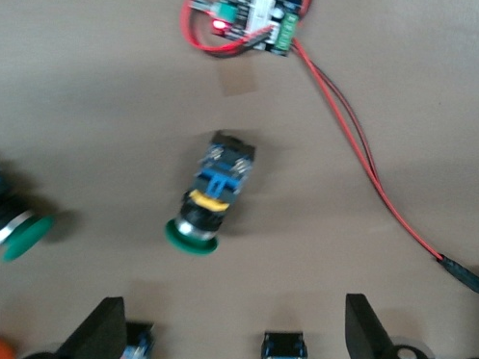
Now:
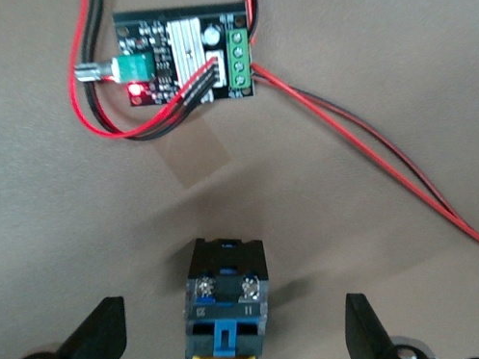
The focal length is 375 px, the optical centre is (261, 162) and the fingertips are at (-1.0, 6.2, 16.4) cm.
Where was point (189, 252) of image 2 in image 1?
[210, 136]
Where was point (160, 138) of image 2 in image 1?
[222, 59]
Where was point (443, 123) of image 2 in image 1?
[391, 119]
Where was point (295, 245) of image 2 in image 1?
[274, 159]
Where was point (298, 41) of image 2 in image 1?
[325, 35]
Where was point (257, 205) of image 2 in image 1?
[261, 125]
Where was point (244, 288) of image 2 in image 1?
[237, 163]
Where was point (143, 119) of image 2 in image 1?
[216, 44]
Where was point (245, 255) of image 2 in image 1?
[244, 148]
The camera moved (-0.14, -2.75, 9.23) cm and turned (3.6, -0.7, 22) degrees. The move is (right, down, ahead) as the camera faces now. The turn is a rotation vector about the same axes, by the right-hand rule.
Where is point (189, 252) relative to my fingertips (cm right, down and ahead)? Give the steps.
In image 1: (210, 136)
Lens distortion: small
Without the rotation = (210, 136) rotated by (-3.6, 0.7, -22) degrees = (213, 179)
Parallax in y = 179 - 252 = -73 px
Pixels from centre = 179 - 162 = 17 px
Depth = (focal length * move down - pixels from centre * move ahead) / parallax = (375 * (-2.75) - 17 * 9.23) / (-73) = (-1031.25 - 156.91) / (-73) = -1188.16 / (-73) = 16.3 cm
Right of the camera = (x - centre x) * depth / focal length = (189 - 261) * 16.3 / 375 = -3.1 cm
Down from the camera = (y - centre y) * depth / focal length = (252 - 162) * 16.3 / 375 = 3.9 cm
From the fingertips = (right, down, depth) - fingertips = (-3.1, 3.9, 16.3) - (-1.0, 6.2, 16.4) = (-2.1, -2.3, -0.1) cm
Between the fingers? no
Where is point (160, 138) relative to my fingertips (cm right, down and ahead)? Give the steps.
In image 1: (222, 59)
Lens distortion: small
Without the rotation = (222, 59) rotated by (-3.6, 0.7, -22) degrees = (196, 104)
Parallax in x = 196 - 160 = 36 px
Pixels from centre = 196 - 261 = -65 px
Depth = (focal length * move right - pixels from centre * move ahead) / parallax = (375 * (-0.14) - (-65) * 9.23) / 36 = (-52.5 - (-599.95)) / 36 = 547.45 / 36 = 15.2 cm
Right of the camera = (x - centre x) * depth / focal length = (160 - 261) * 15.2 / 375 = -4.1 cm
Down from the camera = (y - centre y) * depth / focal length = (138 - 162) * 15.2 / 375 = -1.0 cm
From the fingertips = (right, down, depth) - fingertips = (-4.1, -1.0, 15.2) - (-1.0, 6.2, 16.4) = (-3.1, -7.2, -1.2) cm
Between the fingers? no
